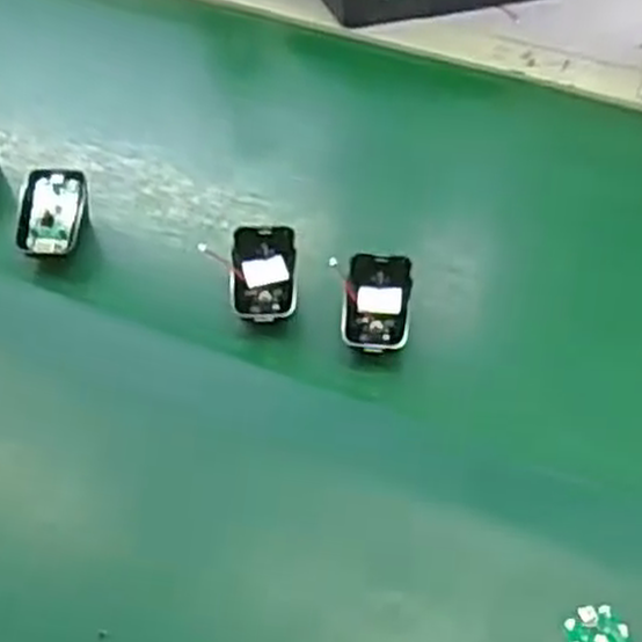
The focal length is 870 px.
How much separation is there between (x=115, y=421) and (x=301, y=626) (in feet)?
0.608

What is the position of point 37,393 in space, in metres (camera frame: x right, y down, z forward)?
(-0.186, 0.050, 0.584)

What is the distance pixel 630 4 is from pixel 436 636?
0.705m

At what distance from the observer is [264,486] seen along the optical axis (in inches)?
21.14

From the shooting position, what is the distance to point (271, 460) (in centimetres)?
55.0

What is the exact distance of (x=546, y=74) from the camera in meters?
0.831

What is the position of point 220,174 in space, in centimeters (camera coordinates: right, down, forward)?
(-7.9, -11.3, 73.2)

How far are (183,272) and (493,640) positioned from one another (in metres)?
0.350

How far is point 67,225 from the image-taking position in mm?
658

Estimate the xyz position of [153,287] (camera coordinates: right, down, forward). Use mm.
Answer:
(-121, -21, 655)

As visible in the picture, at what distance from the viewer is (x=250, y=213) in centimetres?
70.3

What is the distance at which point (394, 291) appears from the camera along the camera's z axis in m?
0.610

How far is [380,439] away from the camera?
55.7 centimetres

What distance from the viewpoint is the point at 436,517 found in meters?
0.515

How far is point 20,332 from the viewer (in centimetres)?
62.9
